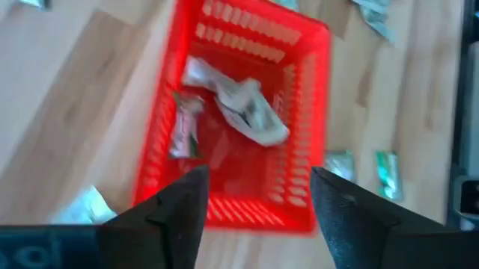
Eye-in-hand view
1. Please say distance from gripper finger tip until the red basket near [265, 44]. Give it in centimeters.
13.2
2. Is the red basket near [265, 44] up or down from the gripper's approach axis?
up
